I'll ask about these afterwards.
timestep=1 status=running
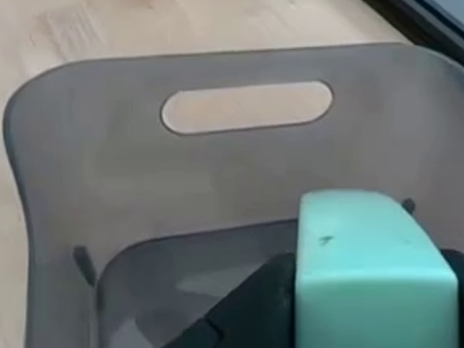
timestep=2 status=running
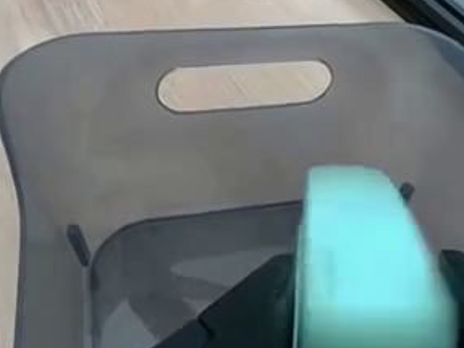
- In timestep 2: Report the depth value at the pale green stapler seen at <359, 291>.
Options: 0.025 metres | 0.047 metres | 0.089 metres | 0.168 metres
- 0.089 metres
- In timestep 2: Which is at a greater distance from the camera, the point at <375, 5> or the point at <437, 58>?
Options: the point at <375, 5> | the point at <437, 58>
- the point at <375, 5>
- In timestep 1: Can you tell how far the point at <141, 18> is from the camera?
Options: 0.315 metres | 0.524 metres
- 0.315 metres
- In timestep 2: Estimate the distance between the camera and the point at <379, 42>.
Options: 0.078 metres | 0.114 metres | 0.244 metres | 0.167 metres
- 0.167 metres
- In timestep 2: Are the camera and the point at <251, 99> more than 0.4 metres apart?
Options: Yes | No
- No
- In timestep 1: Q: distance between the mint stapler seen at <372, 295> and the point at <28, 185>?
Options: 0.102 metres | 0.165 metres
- 0.102 metres
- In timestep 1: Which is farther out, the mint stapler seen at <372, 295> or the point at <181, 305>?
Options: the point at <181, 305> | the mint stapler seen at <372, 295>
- the point at <181, 305>
